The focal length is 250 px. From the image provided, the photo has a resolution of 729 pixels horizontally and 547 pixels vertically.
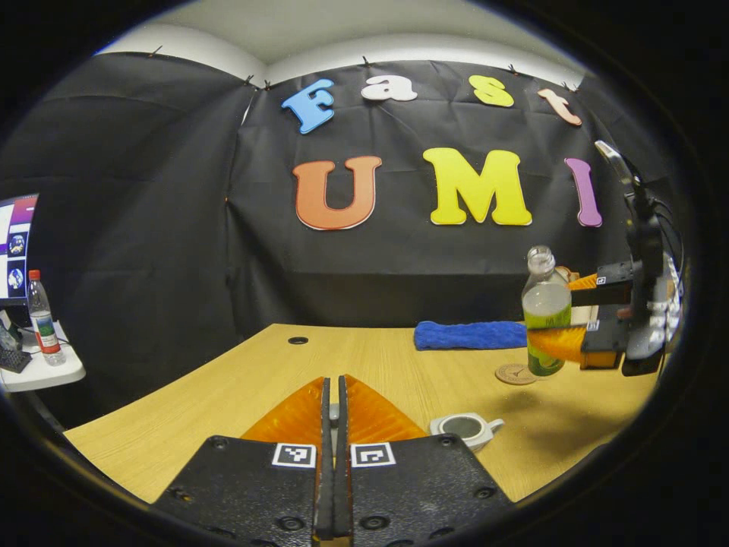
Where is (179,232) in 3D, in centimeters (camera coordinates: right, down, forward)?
(-59.2, -15.6, 60.9)

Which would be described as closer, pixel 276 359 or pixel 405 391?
pixel 405 391

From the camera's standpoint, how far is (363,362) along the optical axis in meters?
0.466

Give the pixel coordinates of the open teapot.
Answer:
(465, 428)

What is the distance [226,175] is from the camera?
75.3 cm

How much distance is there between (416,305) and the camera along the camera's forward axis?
698 mm

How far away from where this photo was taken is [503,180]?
62.0 centimetres

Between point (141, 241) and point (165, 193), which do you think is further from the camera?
point (165, 193)

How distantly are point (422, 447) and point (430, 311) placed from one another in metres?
0.656

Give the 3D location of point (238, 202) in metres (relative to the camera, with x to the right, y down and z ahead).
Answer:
(-0.450, -0.298, 0.759)

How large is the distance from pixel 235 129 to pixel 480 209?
101.1cm

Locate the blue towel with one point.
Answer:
(469, 336)

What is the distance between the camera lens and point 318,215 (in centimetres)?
75.5

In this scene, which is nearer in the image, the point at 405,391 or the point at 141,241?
the point at 405,391

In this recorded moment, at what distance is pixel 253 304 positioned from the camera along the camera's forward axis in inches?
31.39

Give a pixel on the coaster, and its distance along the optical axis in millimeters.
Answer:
(515, 374), 344 millimeters

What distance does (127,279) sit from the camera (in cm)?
45.2

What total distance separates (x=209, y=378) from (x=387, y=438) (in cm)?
39.5

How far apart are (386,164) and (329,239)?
340 millimetres

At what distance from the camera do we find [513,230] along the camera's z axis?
624 millimetres
